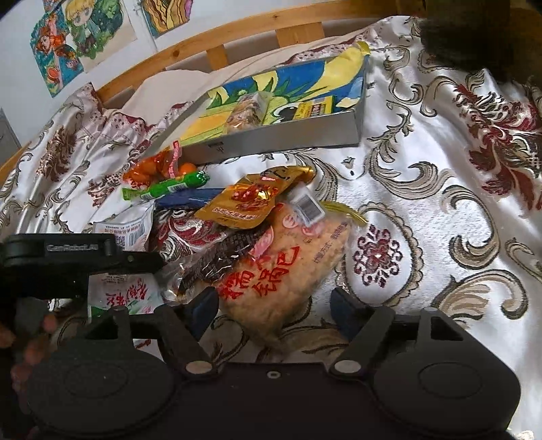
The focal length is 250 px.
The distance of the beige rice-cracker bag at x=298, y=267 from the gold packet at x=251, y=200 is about 7.2 cm.
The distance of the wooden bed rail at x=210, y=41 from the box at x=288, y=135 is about 51.1 cm.
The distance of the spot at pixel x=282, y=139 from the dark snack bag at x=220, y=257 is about 14.5 cm.
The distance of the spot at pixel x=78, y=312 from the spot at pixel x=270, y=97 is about 41.9 cm.
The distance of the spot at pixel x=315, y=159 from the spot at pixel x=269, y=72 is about 30.9 cm.
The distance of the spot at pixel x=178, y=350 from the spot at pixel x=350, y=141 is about 22.8 cm.
